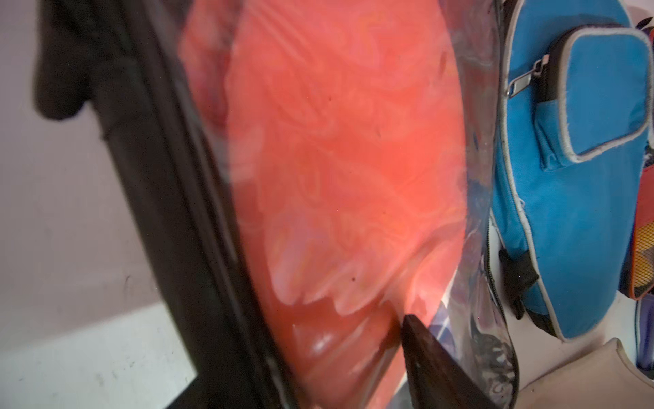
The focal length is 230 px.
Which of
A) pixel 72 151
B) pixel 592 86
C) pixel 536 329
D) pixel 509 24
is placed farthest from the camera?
pixel 536 329

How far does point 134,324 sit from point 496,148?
8.84 inches

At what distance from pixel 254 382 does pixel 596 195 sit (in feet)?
1.027

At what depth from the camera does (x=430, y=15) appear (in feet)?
0.312

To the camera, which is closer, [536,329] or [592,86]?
[592,86]

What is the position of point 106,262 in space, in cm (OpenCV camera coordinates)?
(-8.9, 2.3, 9.2)

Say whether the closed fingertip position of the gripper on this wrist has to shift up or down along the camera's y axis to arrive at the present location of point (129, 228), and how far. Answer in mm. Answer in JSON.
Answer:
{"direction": "up", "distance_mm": 40}

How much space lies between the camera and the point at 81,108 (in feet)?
0.273

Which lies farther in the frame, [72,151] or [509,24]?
[509,24]

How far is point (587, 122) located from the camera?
0.170m

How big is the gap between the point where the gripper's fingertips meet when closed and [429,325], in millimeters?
59

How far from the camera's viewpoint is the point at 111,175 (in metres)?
0.090

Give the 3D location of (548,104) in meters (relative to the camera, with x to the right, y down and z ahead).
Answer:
(0.144, -0.059, 0.149)

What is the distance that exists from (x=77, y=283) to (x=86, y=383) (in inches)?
1.55

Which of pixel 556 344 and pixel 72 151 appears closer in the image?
pixel 72 151

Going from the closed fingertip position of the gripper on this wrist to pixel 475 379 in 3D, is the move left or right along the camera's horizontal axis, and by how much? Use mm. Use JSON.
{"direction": "right", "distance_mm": 105}

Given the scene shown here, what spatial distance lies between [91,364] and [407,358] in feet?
0.419

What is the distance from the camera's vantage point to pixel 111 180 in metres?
0.090

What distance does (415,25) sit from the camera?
0.295ft

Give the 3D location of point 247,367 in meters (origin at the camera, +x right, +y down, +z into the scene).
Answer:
(-0.029, 0.056, 0.082)

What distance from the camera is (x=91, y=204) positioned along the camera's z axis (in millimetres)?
88

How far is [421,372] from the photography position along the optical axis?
0.255ft

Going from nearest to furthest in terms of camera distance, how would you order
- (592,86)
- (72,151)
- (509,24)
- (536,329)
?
(72,151)
(509,24)
(592,86)
(536,329)

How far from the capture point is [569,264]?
8.26 inches

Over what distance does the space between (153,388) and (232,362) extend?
6.4cm

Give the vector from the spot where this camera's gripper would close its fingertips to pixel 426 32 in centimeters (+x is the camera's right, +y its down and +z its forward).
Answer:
(4.2, -11.7, 0.2)

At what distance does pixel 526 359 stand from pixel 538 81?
25.3 centimetres
